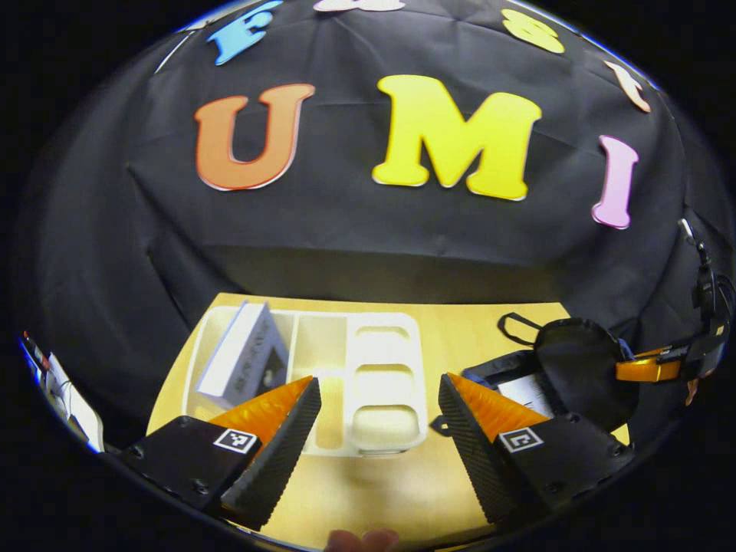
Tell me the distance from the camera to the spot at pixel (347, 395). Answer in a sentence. The picture puts the spot at pixel (347, 395) at a depth of 25.8 cm.
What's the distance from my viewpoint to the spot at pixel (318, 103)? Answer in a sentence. The spot at pixel (318, 103) sits 34.8 cm from the camera.
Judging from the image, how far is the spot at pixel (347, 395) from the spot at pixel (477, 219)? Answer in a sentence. distance from the spot at pixel (347, 395) to the spot at pixel (477, 219) is roughly 47.4 cm
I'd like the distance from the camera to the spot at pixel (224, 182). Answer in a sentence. The distance from the camera to the spot at pixel (224, 182) is 43.3 cm.
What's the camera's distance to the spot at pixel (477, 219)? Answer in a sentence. The spot at pixel (477, 219) lies at roughly 49.5 cm from the camera.
